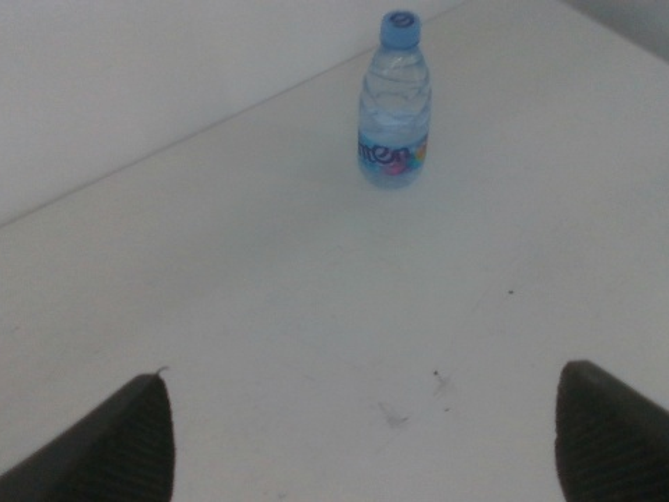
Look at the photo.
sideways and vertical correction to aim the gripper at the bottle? 3.9 cm to the right, 0.4 cm up.
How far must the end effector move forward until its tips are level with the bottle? About 43.9 cm.
